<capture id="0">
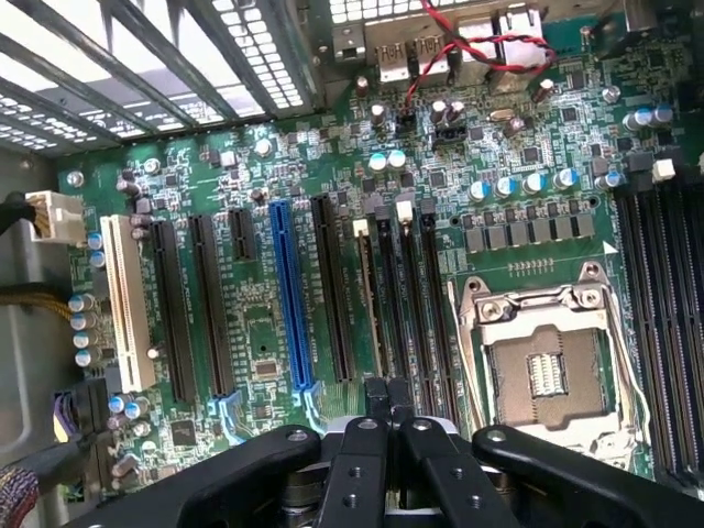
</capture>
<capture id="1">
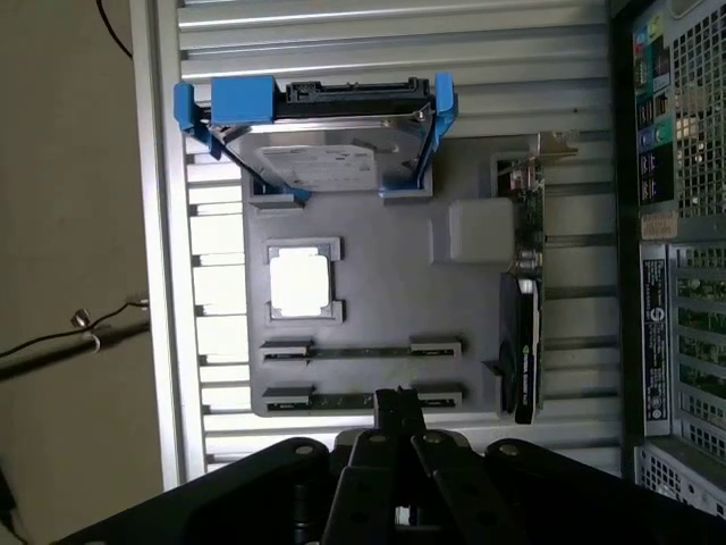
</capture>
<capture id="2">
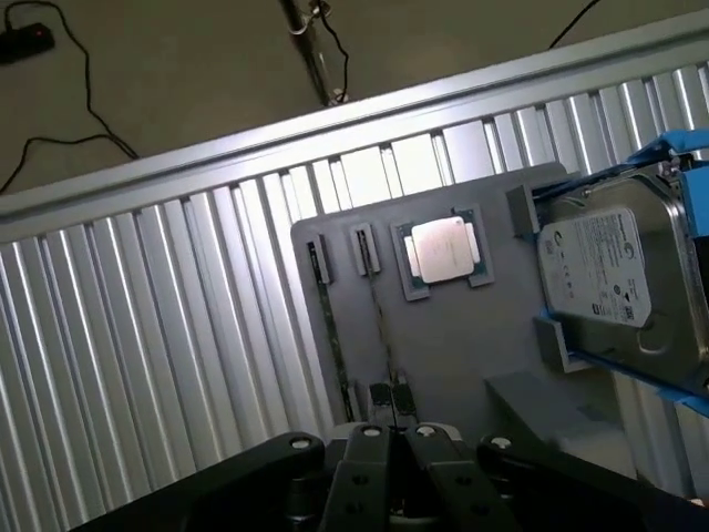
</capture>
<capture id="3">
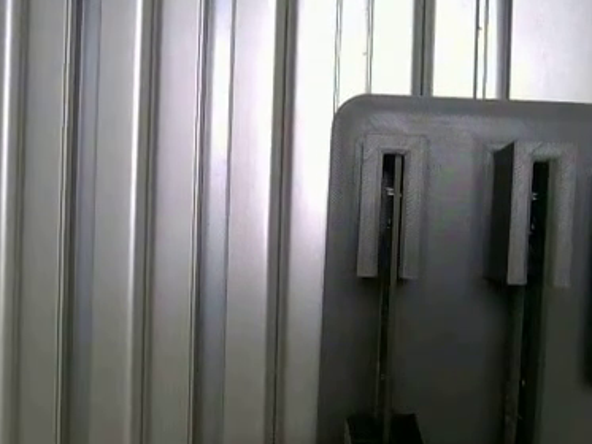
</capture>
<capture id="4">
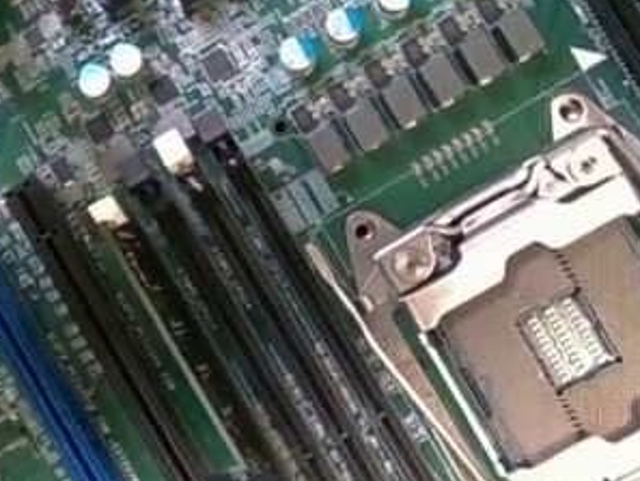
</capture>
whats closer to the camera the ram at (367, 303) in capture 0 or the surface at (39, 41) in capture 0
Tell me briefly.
That would be the surface at (39, 41) in capture 0.
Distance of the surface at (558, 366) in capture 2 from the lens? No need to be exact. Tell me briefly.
I'd estimate 11 inches.
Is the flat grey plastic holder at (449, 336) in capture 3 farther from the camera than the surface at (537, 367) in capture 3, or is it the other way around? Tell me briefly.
Farther: the flat grey plastic holder at (449, 336) in capture 3
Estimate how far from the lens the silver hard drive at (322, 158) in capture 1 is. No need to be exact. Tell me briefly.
Roughly 9 inches from the viewpoint.
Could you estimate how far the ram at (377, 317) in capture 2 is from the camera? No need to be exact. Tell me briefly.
Close to 13 inches.
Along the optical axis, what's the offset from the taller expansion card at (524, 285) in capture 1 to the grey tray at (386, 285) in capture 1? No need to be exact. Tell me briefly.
By about 3 inches.
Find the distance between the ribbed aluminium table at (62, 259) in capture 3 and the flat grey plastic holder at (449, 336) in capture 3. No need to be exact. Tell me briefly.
I get 5 inches.
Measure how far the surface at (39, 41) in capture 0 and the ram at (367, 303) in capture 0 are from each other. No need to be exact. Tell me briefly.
About 6 inches.
